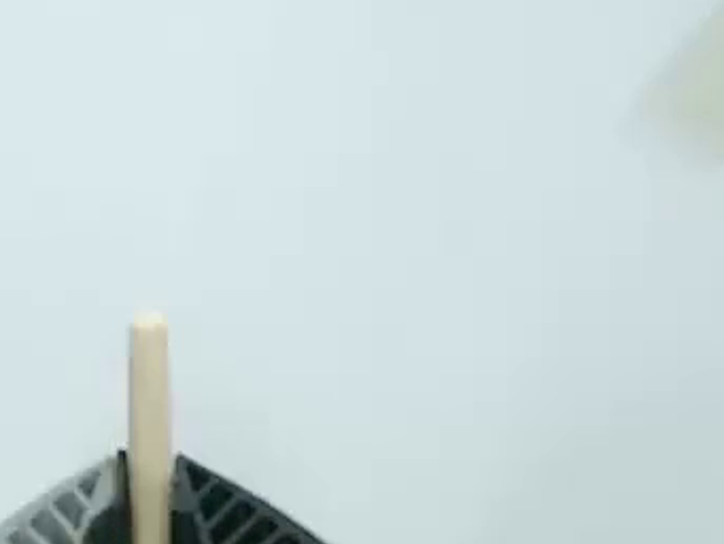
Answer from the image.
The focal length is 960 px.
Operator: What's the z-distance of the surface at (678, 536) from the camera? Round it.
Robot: approximately 63 cm
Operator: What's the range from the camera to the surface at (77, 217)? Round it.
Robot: approximately 49 cm
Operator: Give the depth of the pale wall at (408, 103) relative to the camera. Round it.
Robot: approximately 50 cm
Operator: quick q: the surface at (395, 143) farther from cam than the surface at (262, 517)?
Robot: yes
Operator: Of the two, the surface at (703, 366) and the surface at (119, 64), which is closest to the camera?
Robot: the surface at (119, 64)
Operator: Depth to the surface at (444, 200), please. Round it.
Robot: approximately 52 cm
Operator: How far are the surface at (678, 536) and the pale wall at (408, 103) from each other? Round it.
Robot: approximately 34 cm
